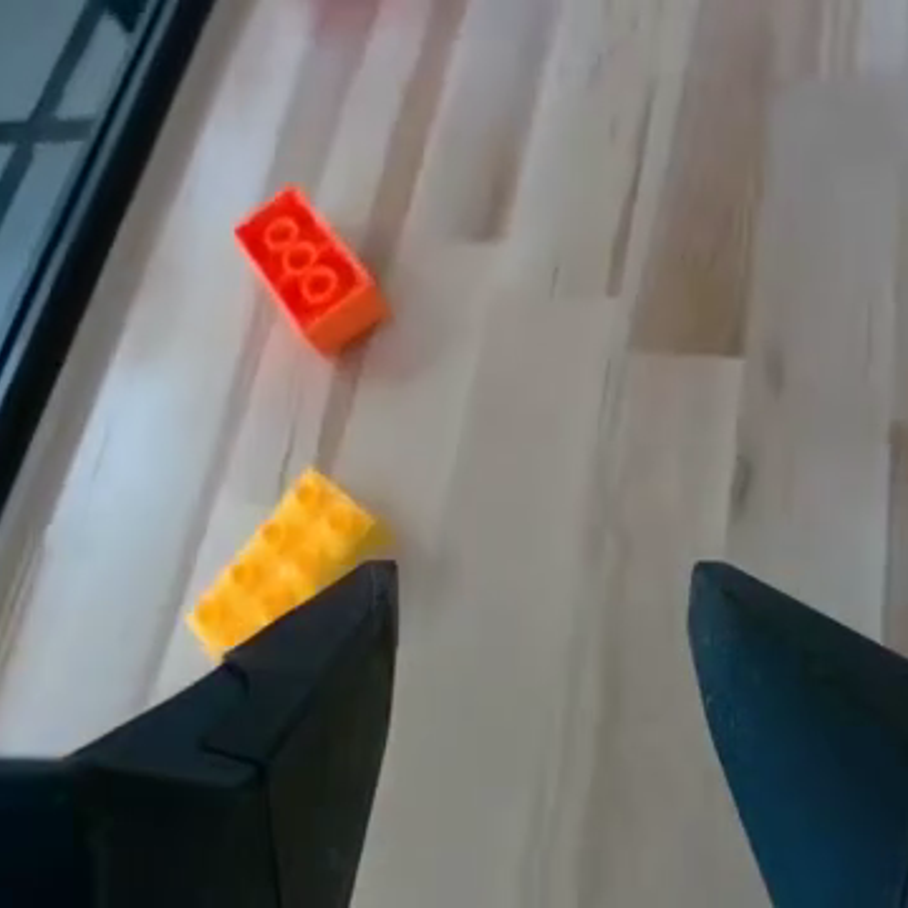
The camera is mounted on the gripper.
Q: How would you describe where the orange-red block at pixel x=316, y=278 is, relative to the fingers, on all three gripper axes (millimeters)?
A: left: 73 / up: 16 / forward: 211
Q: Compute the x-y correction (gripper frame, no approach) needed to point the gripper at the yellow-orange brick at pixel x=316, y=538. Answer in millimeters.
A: left: 64 / down: 57
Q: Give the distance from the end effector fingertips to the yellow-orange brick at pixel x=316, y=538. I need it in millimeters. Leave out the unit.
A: 164
